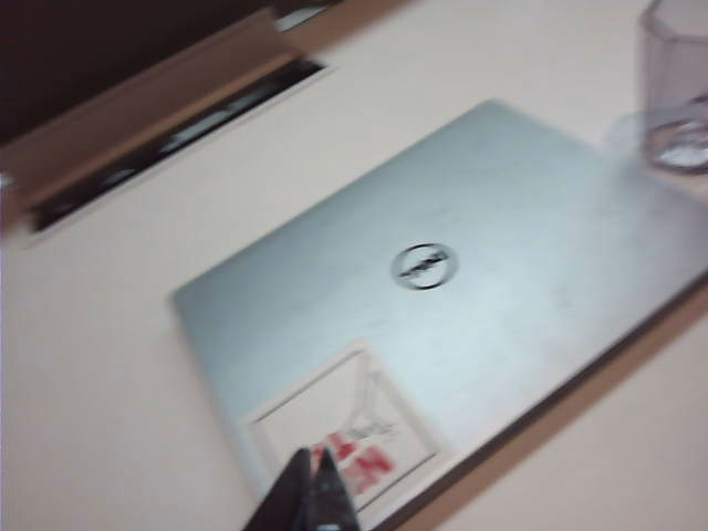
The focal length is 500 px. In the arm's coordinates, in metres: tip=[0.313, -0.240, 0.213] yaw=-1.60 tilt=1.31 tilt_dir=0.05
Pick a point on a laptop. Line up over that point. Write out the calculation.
Laptop: pixel (500, 253)
Where the gripper would land: below the picture
Error right in the picture ~ 0.056 m
Error up in the picture ~ 0.200 m
Picture right, in the arm's axes = (cos(yaw), sin(yaw)) = (cos(-1.60), sin(-1.60)) = (-0.029, -1.000)
Picture up, in the arm's axes = (-sin(yaw), cos(yaw)) = (1.000, -0.029)
Move = error right * picture right + error up * picture up = 0.056 * (-0.029, -1.000) + 0.200 * (1.000, -0.029) = (0.198, -0.062) m
New position = tip + move = (0.313, -0.240) + (0.198, -0.062) = (0.511, -0.302) m
Length of the move = sqrt(0.198**2 + (-0.062)**2) = 0.207 m
Lined up before moving (within 0.02 m)? 0.207 >= 0.02, so no
